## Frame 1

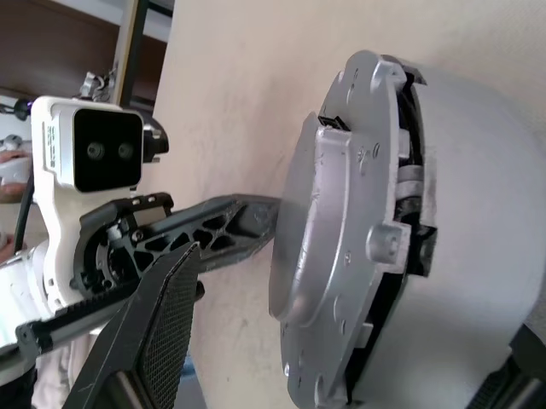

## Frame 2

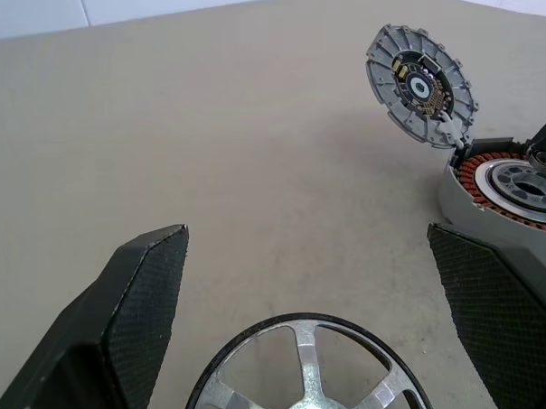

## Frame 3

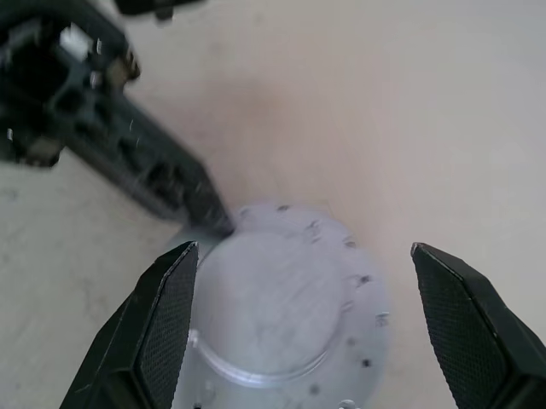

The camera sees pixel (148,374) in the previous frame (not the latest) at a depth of 70mm.
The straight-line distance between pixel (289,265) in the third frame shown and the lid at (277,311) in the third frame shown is 20mm.
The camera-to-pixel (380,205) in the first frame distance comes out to 61mm.
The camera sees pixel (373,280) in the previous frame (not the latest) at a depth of 196mm.
